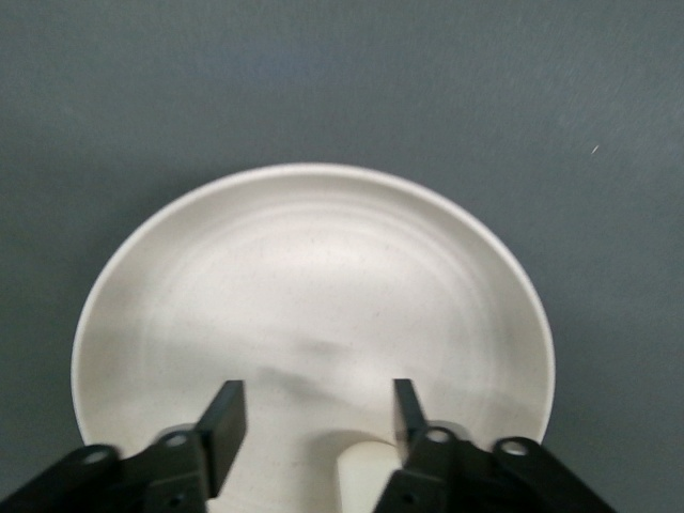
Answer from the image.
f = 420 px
Relative to the camera, the off-white bun at 369,480 sits at a depth of 7.6 in.
In this image, the depth of the plate at 310,278 is roughly 7.3 in.
Pixel 221,211 lies at a distance from the off-white bun at 369,480 of about 5.5 in.
